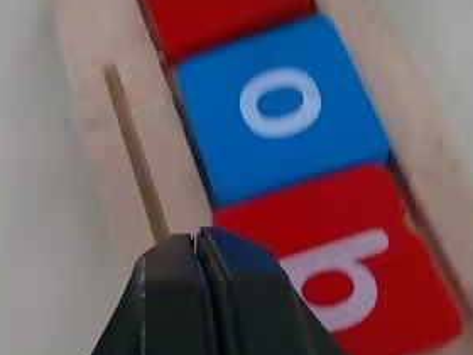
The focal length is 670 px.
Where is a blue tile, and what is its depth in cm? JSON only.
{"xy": [279, 107], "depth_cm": 13.0}
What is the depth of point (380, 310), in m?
0.105
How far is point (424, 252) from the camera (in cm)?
10.9
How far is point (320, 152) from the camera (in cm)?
12.4
